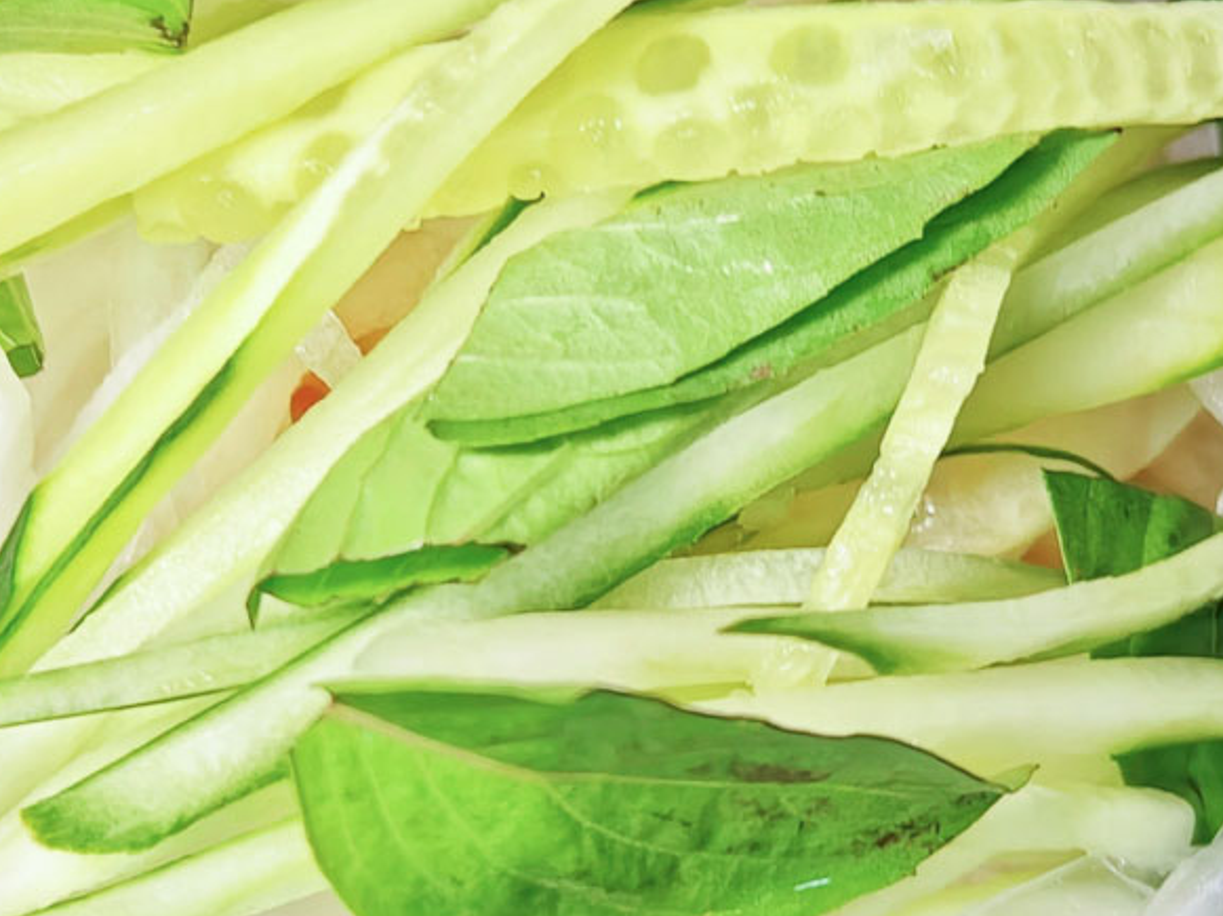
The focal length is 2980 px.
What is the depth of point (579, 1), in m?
0.155
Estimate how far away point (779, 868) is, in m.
0.146
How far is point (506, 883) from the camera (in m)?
0.143
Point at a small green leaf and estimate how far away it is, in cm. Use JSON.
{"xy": [603, 822], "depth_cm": 14.3}
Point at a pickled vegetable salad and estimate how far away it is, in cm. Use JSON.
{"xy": [529, 447], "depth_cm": 15.1}
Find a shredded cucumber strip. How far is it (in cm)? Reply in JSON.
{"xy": [731, 472], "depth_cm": 15.5}
